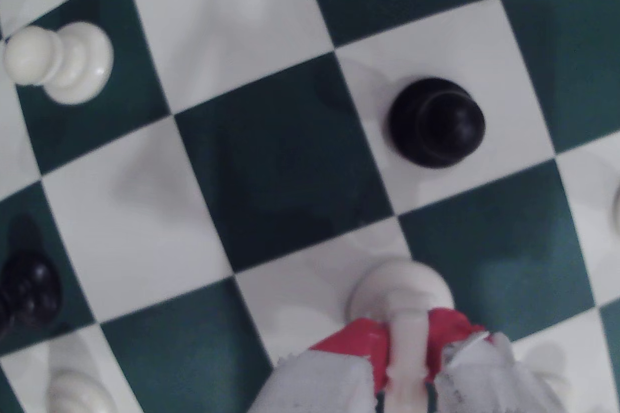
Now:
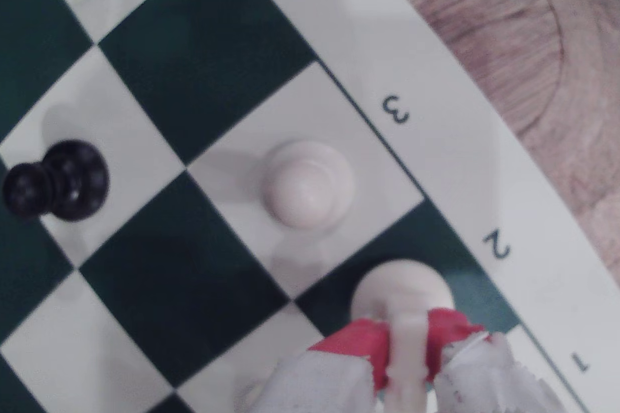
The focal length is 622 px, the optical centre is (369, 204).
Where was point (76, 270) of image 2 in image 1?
[397, 217]
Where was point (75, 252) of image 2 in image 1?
[404, 198]
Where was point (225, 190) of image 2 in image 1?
[584, 190]
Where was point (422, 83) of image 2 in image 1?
out of view
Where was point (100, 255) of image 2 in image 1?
[434, 210]
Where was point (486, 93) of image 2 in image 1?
out of view
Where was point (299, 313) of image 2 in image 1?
[599, 320]
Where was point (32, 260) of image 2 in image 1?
[340, 189]
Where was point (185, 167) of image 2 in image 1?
[557, 155]
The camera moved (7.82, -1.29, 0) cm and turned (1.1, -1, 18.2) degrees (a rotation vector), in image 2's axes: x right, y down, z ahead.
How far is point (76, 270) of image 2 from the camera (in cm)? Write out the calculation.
Match in image 1: (397, 217)
Lens distortion: too large to triangulate
Estimated depth ≈ 13.0 cm
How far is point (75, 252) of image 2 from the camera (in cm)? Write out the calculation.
Match in image 1: (404, 198)
Lens distortion: too large to triangulate
Estimated depth ≈ 13.0 cm
